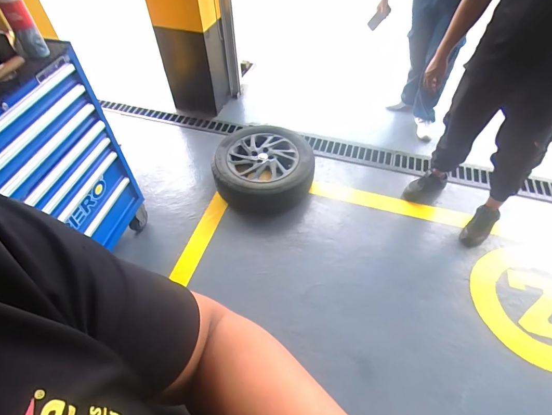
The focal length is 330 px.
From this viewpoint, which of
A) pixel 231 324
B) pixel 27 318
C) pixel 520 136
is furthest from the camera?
pixel 520 136

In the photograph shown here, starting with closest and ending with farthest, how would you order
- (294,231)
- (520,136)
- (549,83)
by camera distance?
(549,83), (520,136), (294,231)

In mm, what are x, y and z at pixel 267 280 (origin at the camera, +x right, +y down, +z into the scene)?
(-42, 351, 1586)

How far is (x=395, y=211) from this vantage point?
184.4 centimetres

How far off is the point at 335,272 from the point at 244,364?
1380 mm

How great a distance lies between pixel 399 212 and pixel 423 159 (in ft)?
1.57

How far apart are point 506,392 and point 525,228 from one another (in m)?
0.88

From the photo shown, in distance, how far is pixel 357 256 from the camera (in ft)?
5.43

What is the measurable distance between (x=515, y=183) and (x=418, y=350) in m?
0.86

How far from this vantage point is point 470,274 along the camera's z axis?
1.60 meters

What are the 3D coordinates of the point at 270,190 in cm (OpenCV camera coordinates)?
(-3.2, -8.9, 172.1)

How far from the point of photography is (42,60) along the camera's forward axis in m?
1.04

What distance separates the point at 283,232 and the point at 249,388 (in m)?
1.51

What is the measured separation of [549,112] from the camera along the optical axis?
1.28 m

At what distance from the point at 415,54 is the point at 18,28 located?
2.12 metres

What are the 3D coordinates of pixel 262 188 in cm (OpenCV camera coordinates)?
(-7.0, -9.7, 172.7)

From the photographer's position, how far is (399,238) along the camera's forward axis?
5.661 feet

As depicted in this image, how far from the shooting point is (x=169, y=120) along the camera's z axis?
2.47 metres

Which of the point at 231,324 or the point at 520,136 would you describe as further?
the point at 520,136

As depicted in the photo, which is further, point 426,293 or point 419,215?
point 419,215

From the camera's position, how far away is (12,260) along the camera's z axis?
16.5cm

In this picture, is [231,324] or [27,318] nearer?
[27,318]

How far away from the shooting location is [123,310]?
0.23 m
